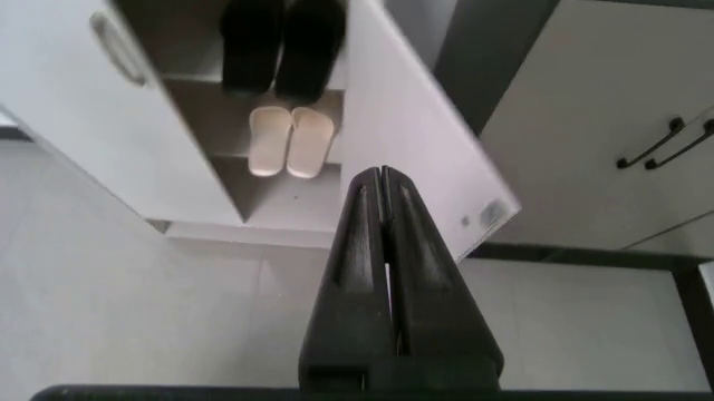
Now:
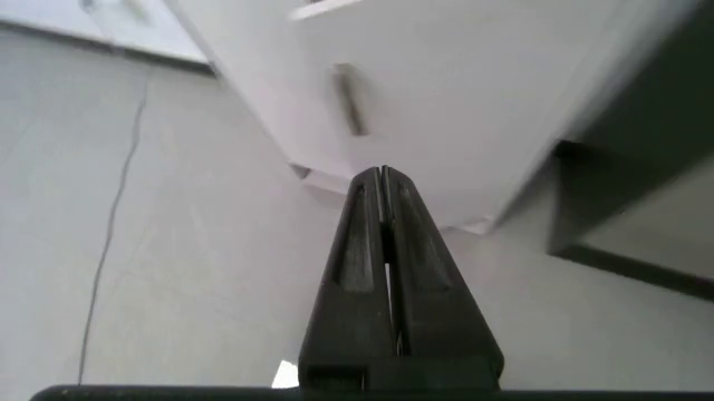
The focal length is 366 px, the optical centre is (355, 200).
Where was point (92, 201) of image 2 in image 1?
out of view
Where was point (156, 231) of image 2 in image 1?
out of view
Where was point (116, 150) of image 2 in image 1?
out of view
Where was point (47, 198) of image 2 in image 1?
out of view
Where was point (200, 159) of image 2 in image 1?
[28, 235]
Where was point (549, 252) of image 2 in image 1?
hidden
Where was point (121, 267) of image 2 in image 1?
out of view
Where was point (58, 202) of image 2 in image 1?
out of view
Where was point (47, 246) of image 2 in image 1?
out of view
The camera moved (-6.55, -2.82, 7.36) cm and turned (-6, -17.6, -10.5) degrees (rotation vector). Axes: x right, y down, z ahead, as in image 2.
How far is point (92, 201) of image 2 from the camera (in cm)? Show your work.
Match in image 1: out of view, so can't triangulate
Depth ≈ 126.6 cm
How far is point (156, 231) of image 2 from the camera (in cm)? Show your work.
Match in image 1: out of view, so can't triangulate
Depth ≈ 118.3 cm
